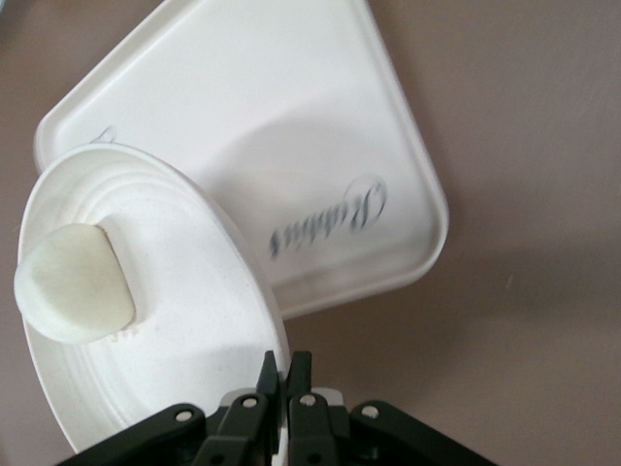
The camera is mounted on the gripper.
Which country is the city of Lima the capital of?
Peru
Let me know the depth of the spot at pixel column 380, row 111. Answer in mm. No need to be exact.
209
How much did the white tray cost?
I can't tell the tray's price from a photo.
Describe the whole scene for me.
A round white plate with a pale, rounded object on it overlaps a white tray with dark cursive lettering. They are on a plain brownish surface with soft shadows. Black gripper fingers reach in from the bottom edge.
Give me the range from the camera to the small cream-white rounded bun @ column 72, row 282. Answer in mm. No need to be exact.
195
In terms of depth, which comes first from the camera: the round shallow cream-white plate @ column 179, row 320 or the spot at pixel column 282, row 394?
spot at pixel column 282, row 394
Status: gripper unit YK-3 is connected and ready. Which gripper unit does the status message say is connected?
YK-3
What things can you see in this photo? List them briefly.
A round plate, a bun-like object, a white tray and a black gripper.
